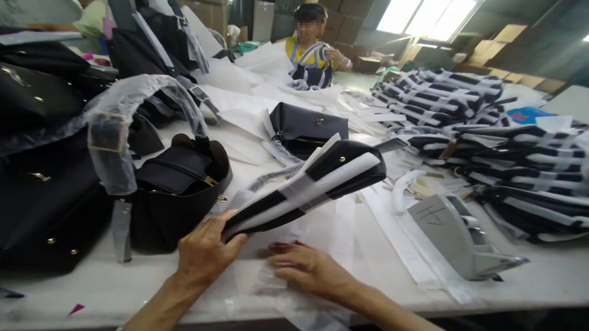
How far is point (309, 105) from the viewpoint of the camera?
95.0 cm

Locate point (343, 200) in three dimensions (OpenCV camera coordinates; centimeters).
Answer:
(12.6, 12.5, 54.4)

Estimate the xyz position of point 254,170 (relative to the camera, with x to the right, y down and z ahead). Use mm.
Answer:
(-115, 19, 574)

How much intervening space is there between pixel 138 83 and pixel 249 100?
58.1 centimetres

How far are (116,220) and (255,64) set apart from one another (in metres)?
0.958

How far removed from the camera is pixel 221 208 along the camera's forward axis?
0.412 m

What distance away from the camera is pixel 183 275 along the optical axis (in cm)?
24.4

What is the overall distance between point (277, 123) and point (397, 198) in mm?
443

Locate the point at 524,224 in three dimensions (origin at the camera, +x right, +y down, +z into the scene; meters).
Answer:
(0.583, 0.201, 0.568)

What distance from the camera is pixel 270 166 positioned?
23.20 inches

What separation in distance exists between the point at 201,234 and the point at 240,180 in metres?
0.261

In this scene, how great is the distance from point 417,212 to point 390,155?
33.2 cm

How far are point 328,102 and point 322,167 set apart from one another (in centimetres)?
90.3

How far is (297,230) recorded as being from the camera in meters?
0.427

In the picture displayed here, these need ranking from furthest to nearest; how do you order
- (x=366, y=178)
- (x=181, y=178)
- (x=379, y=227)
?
(x=379, y=227) > (x=181, y=178) > (x=366, y=178)

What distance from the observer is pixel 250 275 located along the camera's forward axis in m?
0.318

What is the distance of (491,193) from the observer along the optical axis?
0.636 metres

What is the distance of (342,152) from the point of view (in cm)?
29.1

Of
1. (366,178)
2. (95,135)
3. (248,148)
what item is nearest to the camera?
(95,135)

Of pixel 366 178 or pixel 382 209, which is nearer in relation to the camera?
pixel 366 178

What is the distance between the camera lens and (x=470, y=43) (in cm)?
716.7

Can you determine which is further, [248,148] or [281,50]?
[281,50]

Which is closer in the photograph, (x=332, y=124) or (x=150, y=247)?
(x=150, y=247)
